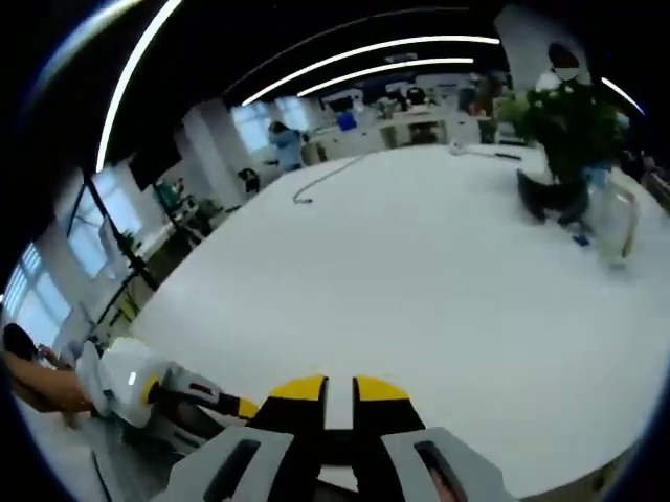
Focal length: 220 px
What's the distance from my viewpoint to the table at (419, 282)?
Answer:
about 30.0 centimeters
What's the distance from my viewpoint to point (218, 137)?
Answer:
about 290.9 centimeters
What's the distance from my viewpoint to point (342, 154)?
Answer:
about 248.2 centimeters
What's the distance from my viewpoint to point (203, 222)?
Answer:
about 214.4 centimeters
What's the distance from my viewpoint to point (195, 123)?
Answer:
about 264.2 centimeters
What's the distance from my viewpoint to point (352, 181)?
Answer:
about 73.5 centimeters
